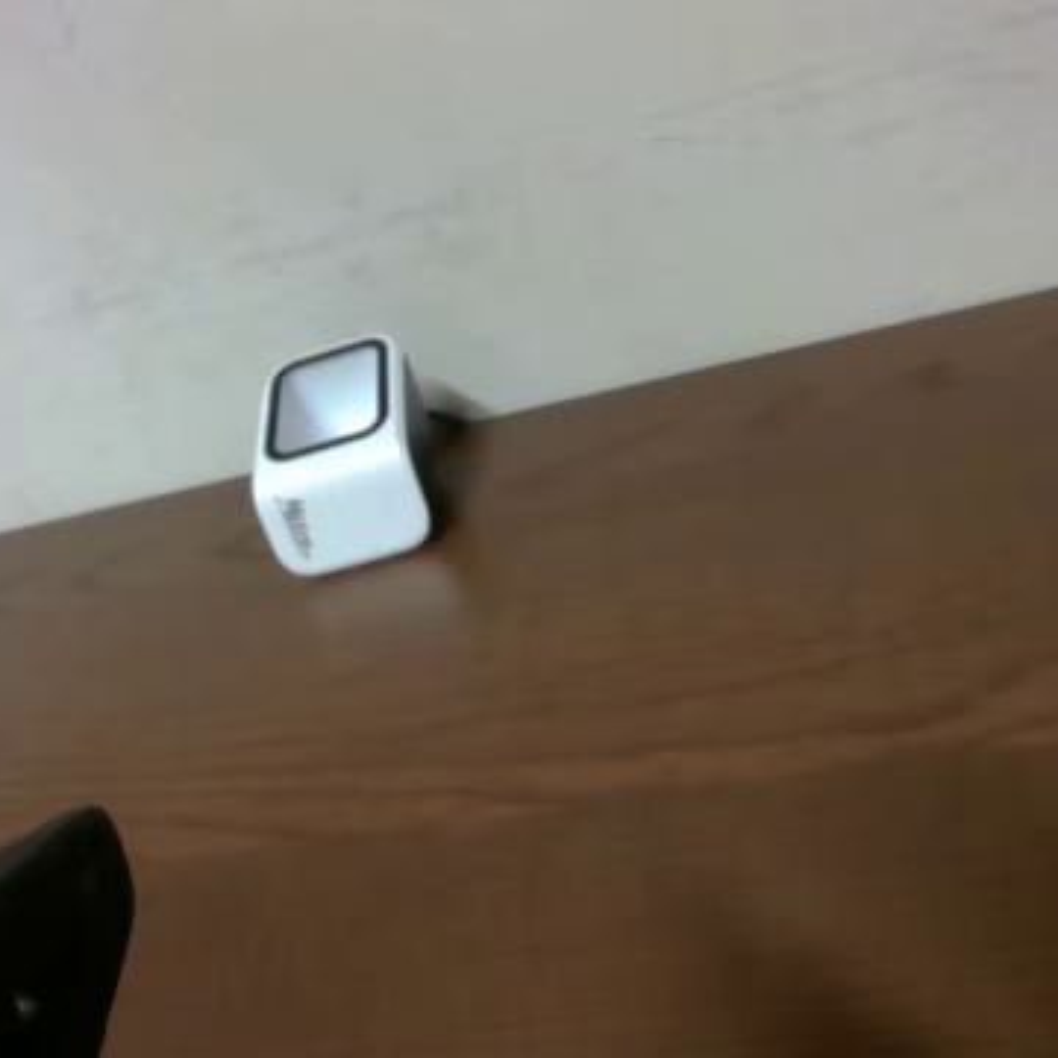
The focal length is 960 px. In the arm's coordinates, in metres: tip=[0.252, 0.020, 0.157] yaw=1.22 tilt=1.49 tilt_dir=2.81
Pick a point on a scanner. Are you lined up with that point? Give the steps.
Scanner: at (345, 456)
Where the gripper would land if lowered straight down: below the picture
Error right in the picture ≈ -0.151 m
Error up in the picture ≈ 0.369 m
Picture right, in the arm's axes = (cos(yaw), sin(yaw)) = (cos(1.22), sin(1.22)) = (0.344, 0.939)
Picture up, in the arm's axes = (-sin(yaw), cos(yaw)) = (-0.939, 0.344)
Move = error right · picture right + error up · picture up = -0.151 · (0.344, 0.939) + 0.369 · (-0.939, 0.344) = (-0.398, -0.015) m
Target = tip + move = (0.252, 0.020) + (-0.398, -0.015) = (-0.146, 0.005) m
Length of the move = √((-0.398)² + (-0.015)²) = 0.398 m
Lined up (within 0.02 m)? 0.398 ≥ 0.02, so no
